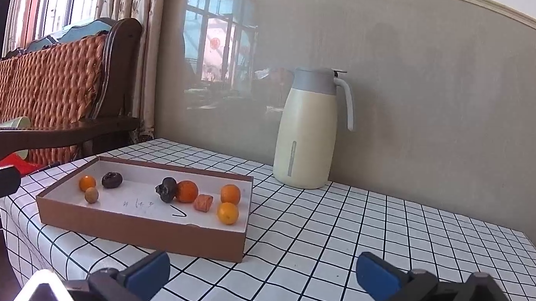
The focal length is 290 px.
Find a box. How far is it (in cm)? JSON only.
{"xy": [151, 222], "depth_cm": 34.9}
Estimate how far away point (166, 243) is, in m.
0.361
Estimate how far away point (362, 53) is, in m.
0.633
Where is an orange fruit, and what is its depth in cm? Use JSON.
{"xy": [227, 212], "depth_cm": 44.8}
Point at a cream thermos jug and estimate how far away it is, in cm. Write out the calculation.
Position in the image: (306, 136)
Endpoints: (305, 188), (327, 68)
Span in the image = sqrt((327 - 305)**2 + (188 - 68)**2) = 122 px
Real span ~ 26.8 cm
Depth = focal length * real span / span in the image = 290 * 26.8 / 122 = 63.7 cm
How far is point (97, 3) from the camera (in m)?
0.814
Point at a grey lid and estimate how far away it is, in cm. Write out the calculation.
Position in the image: (308, 79)
Endpoints: (294, 76), (334, 82)
Span in the image = sqrt((334 - 294)**2 + (82 - 76)**2) = 40 px
Real span ~ 8.7 cm
Depth = focal length * real span / span in the image = 290 * 8.7 / 40 = 63.1 cm
